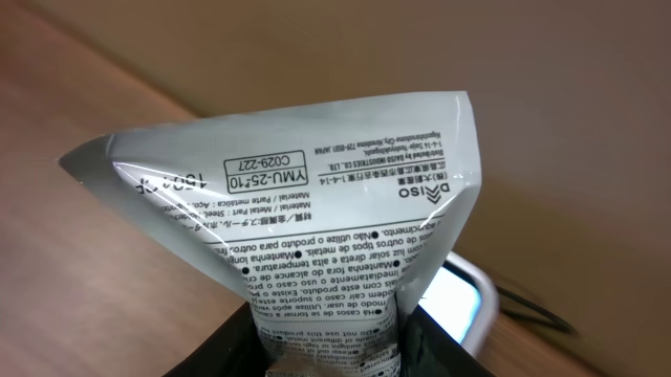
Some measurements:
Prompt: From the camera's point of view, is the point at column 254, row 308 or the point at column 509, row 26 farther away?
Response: the point at column 509, row 26

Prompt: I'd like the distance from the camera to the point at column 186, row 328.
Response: 26.7 cm

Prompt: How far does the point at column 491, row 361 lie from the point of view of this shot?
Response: 29.4 cm

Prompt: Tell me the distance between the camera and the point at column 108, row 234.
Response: 29.3 cm

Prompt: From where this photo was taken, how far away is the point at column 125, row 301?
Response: 26.8 cm

